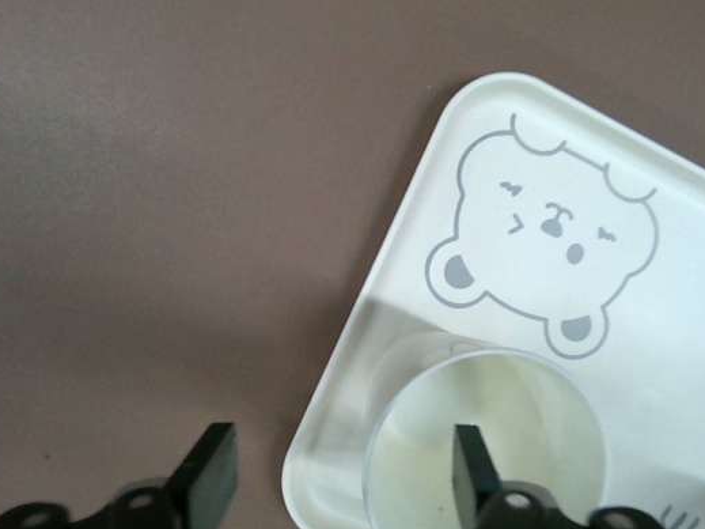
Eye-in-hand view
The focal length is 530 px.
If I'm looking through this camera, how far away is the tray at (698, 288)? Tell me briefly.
From the lens, the tray at (698, 288) is about 243 mm away.
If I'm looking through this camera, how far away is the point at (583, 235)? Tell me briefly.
From the lens, the point at (583, 235) is about 237 mm away.
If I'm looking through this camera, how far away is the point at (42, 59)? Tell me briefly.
From the lens, the point at (42, 59) is about 220 mm away.
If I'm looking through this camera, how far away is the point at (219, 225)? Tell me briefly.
From the lens, the point at (219, 225) is about 228 mm away.
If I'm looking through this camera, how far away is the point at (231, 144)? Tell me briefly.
From the lens, the point at (231, 144) is about 227 mm away.
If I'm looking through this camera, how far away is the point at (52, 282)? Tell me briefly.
From the lens, the point at (52, 282) is about 225 mm away.
